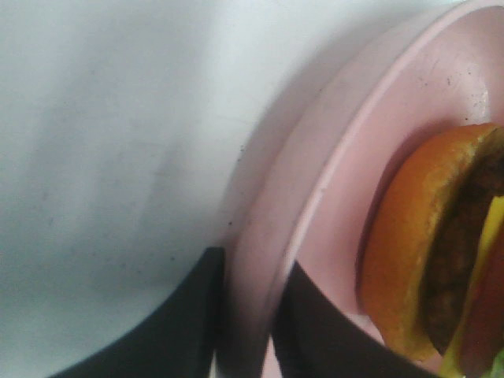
does the gripper need to shift right to line up with the burger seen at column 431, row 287
1: No 2: Yes
=> 2
Homework: in the wrist camera image, how far above or below the gripper axis is the burger?
=> down by 1.3 cm
Along the gripper's forward direction, how far do the fingertips have left to the burger?
=> 1.1 cm
